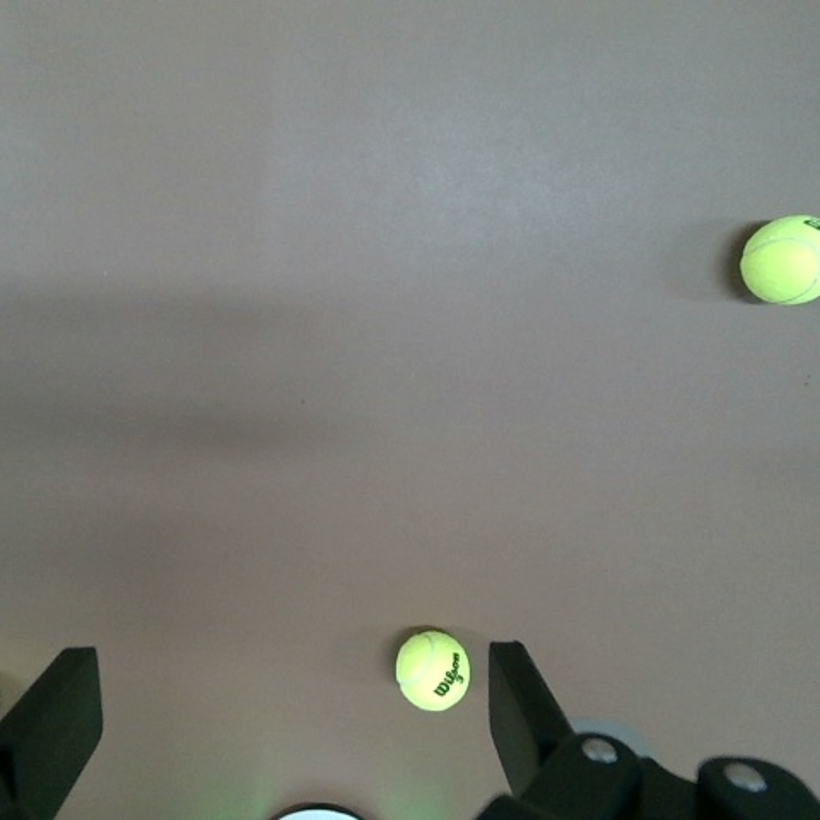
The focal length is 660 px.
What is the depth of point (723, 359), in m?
0.56
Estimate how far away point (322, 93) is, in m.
0.51
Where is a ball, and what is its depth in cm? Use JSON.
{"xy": [796, 257], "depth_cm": 47.9}
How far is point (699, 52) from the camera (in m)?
0.49
